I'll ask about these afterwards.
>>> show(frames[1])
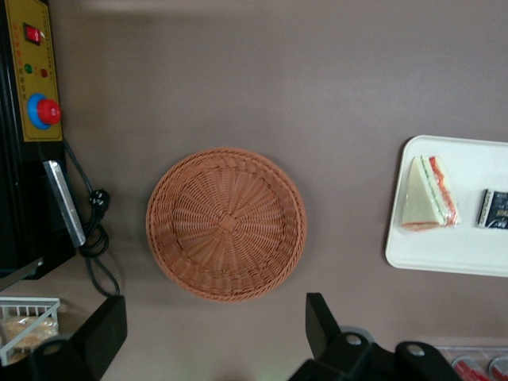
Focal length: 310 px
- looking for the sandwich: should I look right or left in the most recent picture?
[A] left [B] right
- [B] right
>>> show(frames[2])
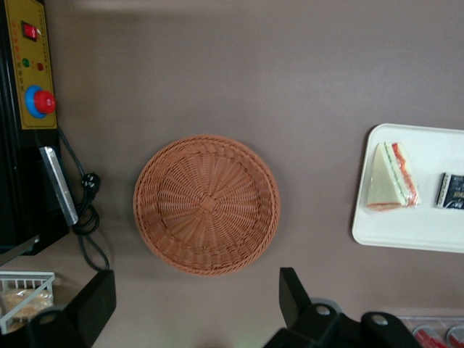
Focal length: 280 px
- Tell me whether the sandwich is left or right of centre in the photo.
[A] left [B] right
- [B] right
